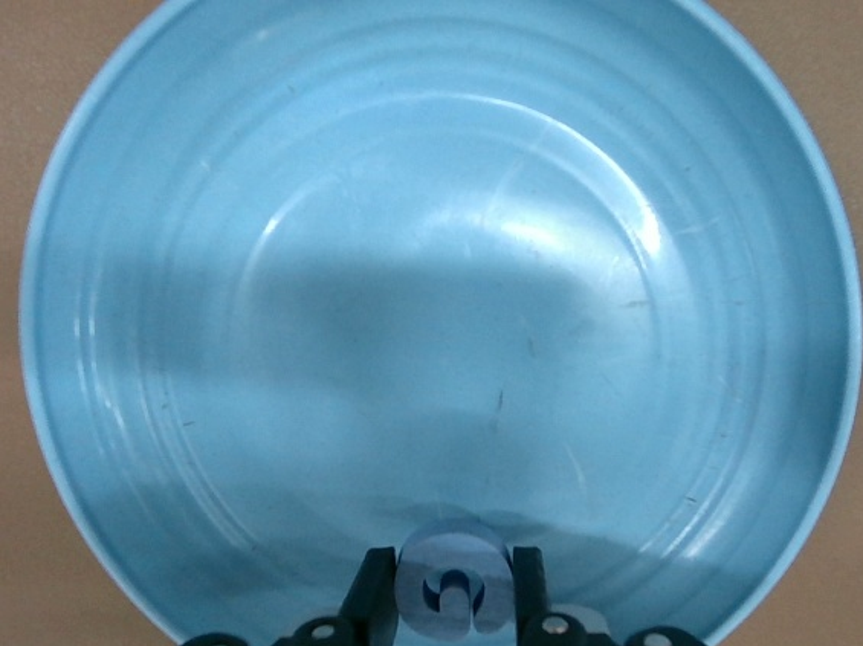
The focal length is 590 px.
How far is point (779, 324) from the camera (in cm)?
14.4
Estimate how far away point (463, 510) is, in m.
0.163
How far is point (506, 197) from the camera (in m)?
0.150
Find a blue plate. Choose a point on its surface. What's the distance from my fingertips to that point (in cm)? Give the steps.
Where the fingertips would meet: at (453, 584), depth ≈ 16.4 cm
Blue plate: at (382, 268), depth ≈ 15.3 cm
Ahead = object depth − fingertip depth = 15.3 − 16.4 = -1.1 cm
Right of the fingertips ≈ -1.8 cm
Down from the fingertips ≈ -8.6 cm
Straight-line distance = √(ahead² + right² + down²) = √((-1.1)² + (-1.8)² + (-8.6)²) = 8.9 cm
